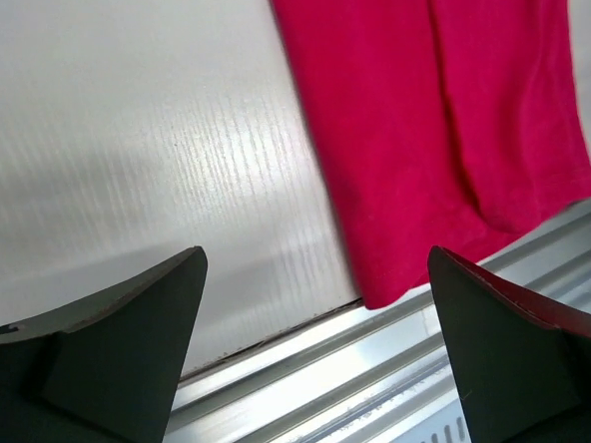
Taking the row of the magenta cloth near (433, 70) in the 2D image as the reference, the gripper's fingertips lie below it.
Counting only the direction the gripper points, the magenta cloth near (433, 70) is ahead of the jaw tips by 12.8 centimetres.
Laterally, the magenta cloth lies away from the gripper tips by 7.5 centimetres to the right.
